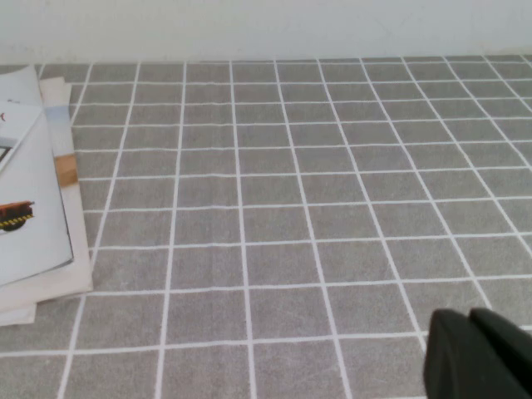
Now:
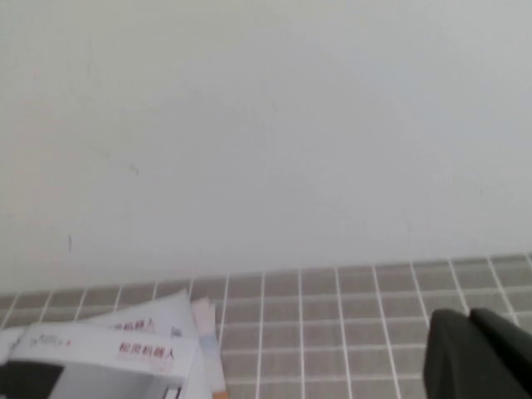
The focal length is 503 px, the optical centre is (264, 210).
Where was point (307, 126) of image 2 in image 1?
out of view
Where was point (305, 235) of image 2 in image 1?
[193, 2]
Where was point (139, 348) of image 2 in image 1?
out of view
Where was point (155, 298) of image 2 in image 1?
out of view
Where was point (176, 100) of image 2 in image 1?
out of view
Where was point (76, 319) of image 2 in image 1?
out of view
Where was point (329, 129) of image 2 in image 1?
out of view
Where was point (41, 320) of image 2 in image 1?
out of view
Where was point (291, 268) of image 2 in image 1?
[175, 58]
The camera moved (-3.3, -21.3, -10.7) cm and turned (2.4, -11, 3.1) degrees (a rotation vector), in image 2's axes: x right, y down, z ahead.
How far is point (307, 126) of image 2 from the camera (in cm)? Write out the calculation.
Same point in image 1: out of view, so can't triangulate
Estimated depth ≈ 51.0 cm
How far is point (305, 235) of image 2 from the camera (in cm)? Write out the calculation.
Same point in image 1: (193, 2)
Lens distortion: small
Corrected for the turn = (193, 2) rotated by (-2.4, 11, -3.1) degrees = (280, 30)
Parallax in y = 30 - 235 = -205 px
Pixels from centre = 30 - 210 = -180 px
Depth = (focal length * move down - pixels from centre * move ahead) / parallax = (503 * (-21.3) - (-180) * (-10.7)) / (-205) = (-10713.9 - 1926) / (-205) = -12639.9 / (-205) = 61.7 cm
